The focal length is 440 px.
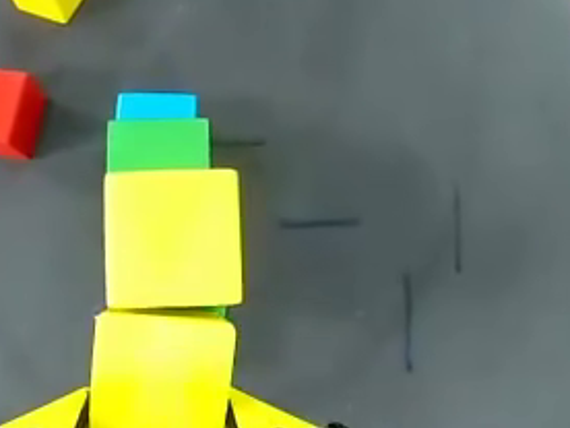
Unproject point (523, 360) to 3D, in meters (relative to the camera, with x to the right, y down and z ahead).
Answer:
(0.142, 0.078, 0.214)

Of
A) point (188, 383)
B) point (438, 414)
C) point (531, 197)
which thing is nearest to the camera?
point (188, 383)

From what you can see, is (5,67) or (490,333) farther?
(490,333)

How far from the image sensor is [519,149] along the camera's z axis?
22.5cm

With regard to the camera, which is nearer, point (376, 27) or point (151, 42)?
point (151, 42)

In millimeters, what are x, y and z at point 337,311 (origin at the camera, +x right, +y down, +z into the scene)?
(24, 42, 190)

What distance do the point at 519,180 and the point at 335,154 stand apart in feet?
0.377

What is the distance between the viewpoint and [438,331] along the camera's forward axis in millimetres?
201

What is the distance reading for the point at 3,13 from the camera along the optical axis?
167 millimetres

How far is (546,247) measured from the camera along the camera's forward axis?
0.224m

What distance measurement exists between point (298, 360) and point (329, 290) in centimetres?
3.3

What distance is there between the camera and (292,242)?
0.188m

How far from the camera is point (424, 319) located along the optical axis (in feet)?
0.655

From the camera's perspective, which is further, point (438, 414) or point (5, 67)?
point (438, 414)

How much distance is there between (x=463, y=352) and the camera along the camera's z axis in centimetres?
20.4

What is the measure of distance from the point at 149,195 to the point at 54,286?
10.2 cm

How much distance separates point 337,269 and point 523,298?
0.118m

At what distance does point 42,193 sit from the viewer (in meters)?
0.164

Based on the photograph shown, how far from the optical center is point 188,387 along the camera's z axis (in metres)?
0.087

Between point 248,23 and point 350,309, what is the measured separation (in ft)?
0.457

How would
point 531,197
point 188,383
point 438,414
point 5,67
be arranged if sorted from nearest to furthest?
point 188,383
point 5,67
point 438,414
point 531,197

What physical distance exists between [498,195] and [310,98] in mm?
114

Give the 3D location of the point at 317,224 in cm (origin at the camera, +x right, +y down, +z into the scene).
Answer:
(1.4, 0.4, 19.2)
